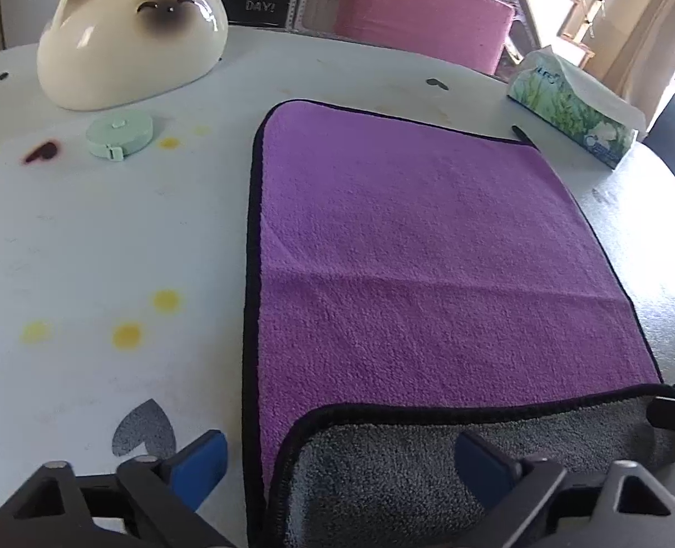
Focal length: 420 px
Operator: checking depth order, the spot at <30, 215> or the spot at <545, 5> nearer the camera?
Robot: spot at <30, 215>
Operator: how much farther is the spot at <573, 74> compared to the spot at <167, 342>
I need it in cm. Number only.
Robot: 22.4
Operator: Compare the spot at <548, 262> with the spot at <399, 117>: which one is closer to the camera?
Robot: spot at <548, 262>
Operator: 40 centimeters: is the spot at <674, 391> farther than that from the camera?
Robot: Nope
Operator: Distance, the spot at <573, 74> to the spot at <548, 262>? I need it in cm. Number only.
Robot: 29.7
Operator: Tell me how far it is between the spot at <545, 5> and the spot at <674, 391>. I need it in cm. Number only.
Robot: 213.8
